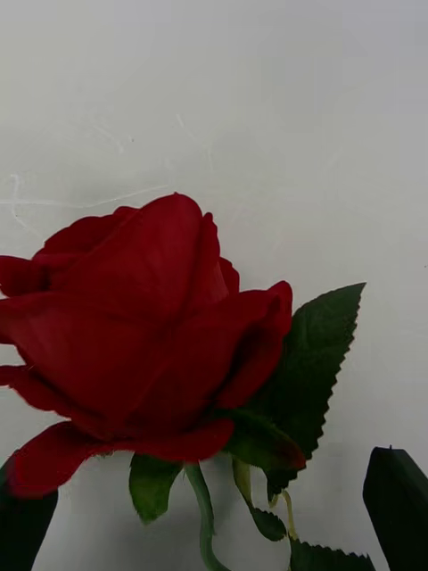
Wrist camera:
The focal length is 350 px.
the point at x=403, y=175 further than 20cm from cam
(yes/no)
No
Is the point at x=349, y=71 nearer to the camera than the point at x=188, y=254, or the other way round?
point at x=188, y=254
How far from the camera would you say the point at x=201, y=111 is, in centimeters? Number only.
14.3
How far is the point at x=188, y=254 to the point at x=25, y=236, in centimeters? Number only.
8.4
